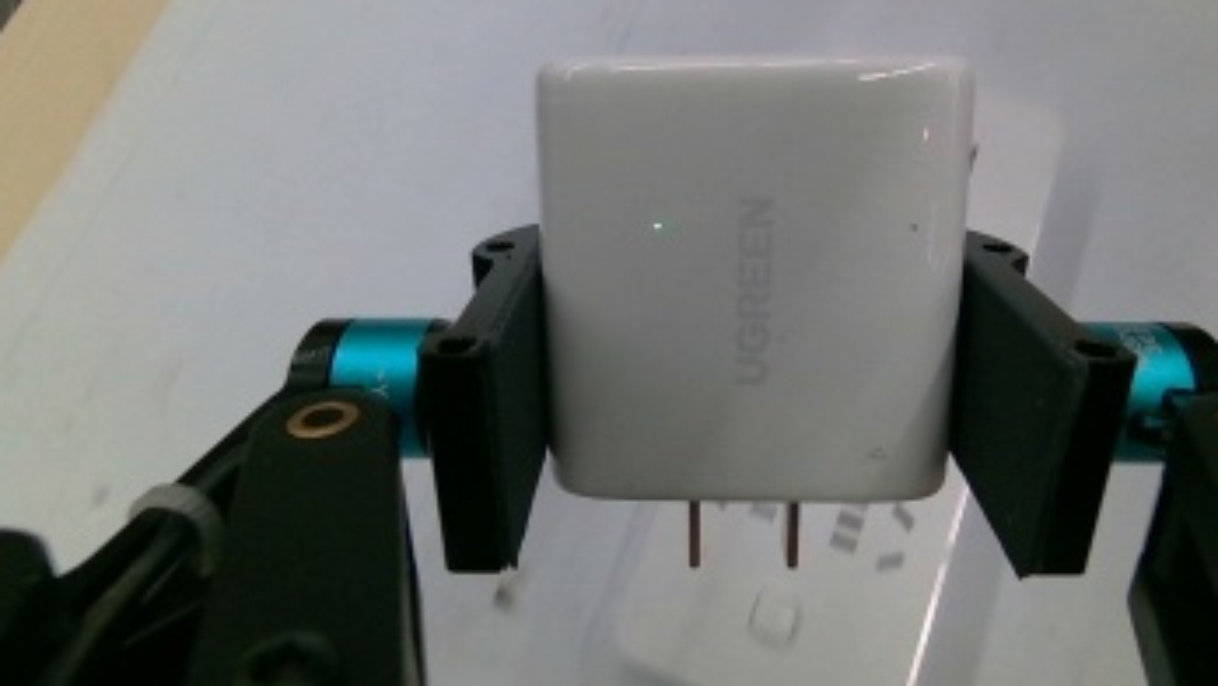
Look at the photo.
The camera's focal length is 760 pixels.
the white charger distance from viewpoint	8.5cm
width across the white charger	4.8cm
